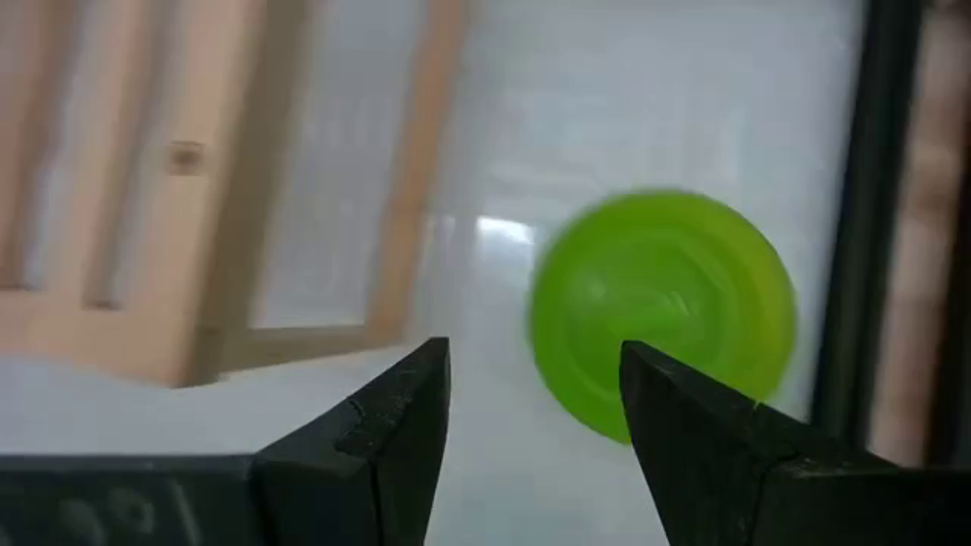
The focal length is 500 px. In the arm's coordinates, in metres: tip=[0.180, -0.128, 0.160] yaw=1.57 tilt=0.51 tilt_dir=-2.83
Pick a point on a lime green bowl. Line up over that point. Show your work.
Lime green bowl: at (665, 310)
Where the gripper would land: (560, 346)
Gap right in the picture ~ 0.055 m
Gap up in the picture ~ 0.019 m
Picture right, in the arm's axes = (cos(yaw), sin(yaw)) = (cos(1.57), sin(1.57)) = (0.001, 1.000)
Picture up, in the arm's axes = (-sin(yaw), cos(yaw)) = (-1.000, 0.001)
Move = gap right * picture right + gap up * picture up = 0.055 * (0.001, 1.000) + 0.019 * (-1.000, 0.001) = (-0.019, 0.055) m
Target = tip + move = (0.180, -0.128) + (-0.019, 0.055) = (0.161, -0.073) m
Length of the move = sqrt((-0.019)**2 + 0.055**2) = 0.058 m
Lined up before the move (within 0.02 m)? 0.058 >= 0.02, so no
